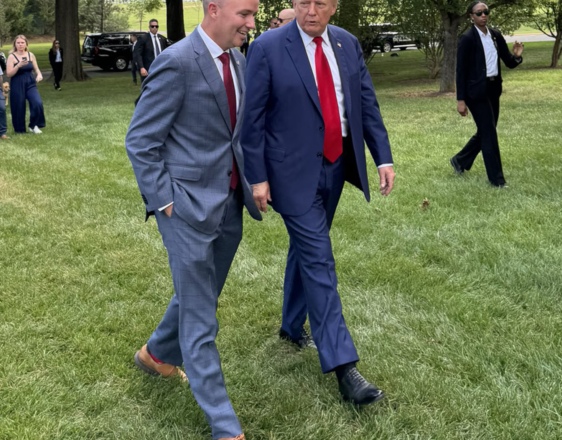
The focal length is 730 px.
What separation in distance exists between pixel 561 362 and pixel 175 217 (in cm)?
237

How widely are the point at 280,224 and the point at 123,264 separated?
1.75m

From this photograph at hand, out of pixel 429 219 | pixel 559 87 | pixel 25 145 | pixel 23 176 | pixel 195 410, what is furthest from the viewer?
pixel 559 87

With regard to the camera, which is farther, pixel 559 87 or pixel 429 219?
pixel 559 87

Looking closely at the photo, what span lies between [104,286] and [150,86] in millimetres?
2853

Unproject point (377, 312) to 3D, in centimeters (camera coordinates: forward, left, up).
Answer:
(500, -66, -63)

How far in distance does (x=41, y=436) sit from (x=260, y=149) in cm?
174

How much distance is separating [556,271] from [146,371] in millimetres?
3208

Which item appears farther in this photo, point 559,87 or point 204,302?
point 559,87

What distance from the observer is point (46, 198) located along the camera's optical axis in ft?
28.3

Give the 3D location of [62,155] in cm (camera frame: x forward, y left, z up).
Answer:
(1157, 343, 101)

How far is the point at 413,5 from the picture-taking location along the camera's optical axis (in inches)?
787

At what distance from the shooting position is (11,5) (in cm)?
6295

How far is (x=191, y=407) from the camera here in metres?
3.82

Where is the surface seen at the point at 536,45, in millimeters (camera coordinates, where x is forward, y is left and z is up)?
(37958, -13378, 9122)

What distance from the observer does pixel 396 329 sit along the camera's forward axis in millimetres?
4726

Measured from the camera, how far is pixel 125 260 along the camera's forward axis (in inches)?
246

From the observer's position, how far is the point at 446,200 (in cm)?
780

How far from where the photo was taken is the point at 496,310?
495cm

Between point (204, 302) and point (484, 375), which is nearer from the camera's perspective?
point (204, 302)

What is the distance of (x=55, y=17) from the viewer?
30.1 m

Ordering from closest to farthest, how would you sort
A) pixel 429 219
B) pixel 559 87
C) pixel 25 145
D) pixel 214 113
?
pixel 214 113 < pixel 429 219 < pixel 25 145 < pixel 559 87

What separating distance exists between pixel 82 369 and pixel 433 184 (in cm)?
538
